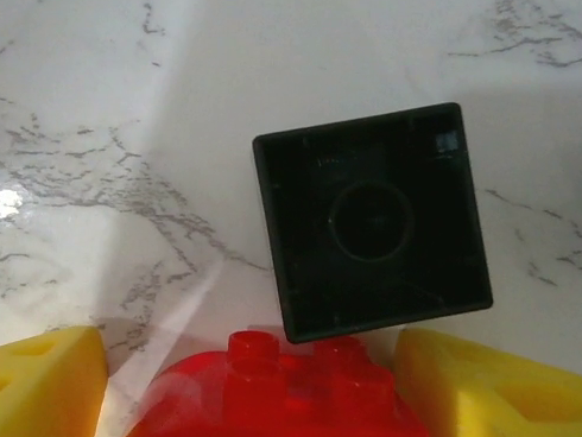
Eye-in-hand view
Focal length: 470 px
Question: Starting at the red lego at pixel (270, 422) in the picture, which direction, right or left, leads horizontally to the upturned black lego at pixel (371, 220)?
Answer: right

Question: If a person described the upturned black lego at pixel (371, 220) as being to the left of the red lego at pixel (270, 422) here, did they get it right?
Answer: no

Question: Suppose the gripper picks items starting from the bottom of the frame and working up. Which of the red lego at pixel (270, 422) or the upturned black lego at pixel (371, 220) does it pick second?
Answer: the upturned black lego

